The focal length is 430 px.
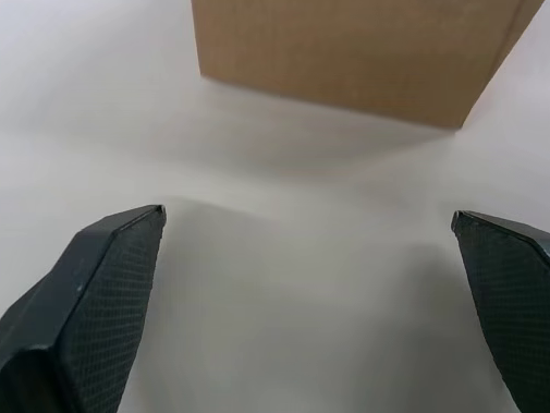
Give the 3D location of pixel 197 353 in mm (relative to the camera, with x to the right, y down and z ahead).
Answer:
(-17, 33, 97)

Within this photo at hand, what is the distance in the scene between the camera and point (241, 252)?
0.112 m

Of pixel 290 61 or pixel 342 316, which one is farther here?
pixel 290 61

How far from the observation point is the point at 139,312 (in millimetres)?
84

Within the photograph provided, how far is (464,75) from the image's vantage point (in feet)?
0.389

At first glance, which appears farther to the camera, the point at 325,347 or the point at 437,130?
the point at 437,130

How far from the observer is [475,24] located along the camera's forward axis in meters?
0.105

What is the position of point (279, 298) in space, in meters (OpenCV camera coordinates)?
(0.001, 0.022, 0.105)

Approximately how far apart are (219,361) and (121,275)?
3.3 cm

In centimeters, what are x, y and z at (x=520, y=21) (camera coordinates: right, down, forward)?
(6.0, -4.5, 10.2)

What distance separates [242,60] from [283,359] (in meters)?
0.094

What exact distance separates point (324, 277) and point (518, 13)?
0.260ft

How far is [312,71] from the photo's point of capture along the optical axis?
5.31 inches

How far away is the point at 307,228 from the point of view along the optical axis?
117 millimetres

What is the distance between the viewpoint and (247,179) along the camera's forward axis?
0.128m

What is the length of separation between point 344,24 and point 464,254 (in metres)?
0.068

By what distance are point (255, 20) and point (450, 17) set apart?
54 millimetres

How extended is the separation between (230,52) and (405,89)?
0.057 m

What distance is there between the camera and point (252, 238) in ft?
0.377

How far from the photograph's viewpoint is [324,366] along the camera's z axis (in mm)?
94

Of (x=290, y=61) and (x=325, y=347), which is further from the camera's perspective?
(x=290, y=61)
